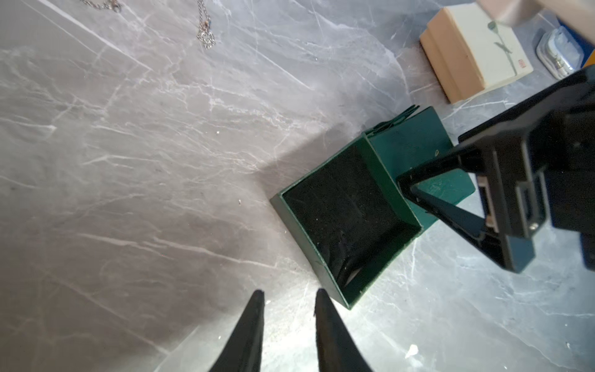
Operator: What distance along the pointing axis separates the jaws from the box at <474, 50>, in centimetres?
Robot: The box at <474, 50>: 17.3 cm.
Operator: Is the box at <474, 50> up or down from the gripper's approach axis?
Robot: It's up in the gripper's frame.
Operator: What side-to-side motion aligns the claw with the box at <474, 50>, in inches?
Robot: Roughly 7.0 in right for the box at <474, 50>.
